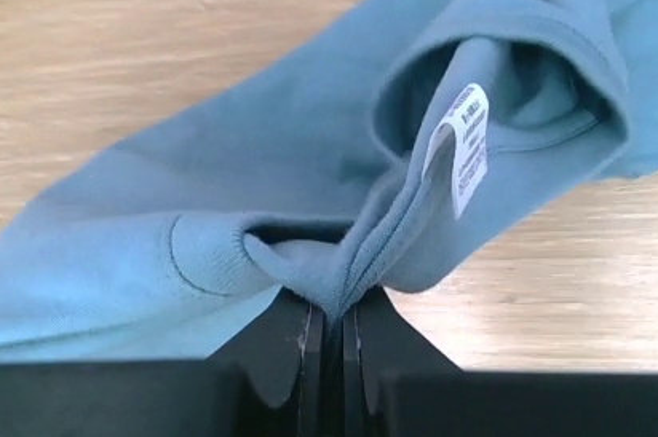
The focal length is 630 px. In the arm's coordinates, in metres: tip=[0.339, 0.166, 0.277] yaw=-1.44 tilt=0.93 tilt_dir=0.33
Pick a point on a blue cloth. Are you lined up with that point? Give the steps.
Blue cloth: at (626, 2)
Going straight down, the gripper lands at: (444, 241)
Error right in the image ≈ 0.110 m
Error up in the image ≈ 0.145 m
Image right, in the arm's axes = (cos(yaw), sin(yaw)) = (cos(-1.44), sin(-1.44)) = (0.130, -0.991)
Image up, in the arm's axes = (-sin(yaw), cos(yaw)) = (0.991, 0.130)
Move = error right × image right + error up × image up = 0.110 × (0.130, -0.991) + 0.145 × (0.991, 0.130) = (0.158, -0.090) m
New position = tip + move = (0.339, 0.166) + (0.158, -0.090) = (0.497, 0.076) m
Length of the move = √(0.158² + (-0.090)²) = 0.182 m
Lined up (within 0.02 m)? 0.182 ≥ 0.02, so no
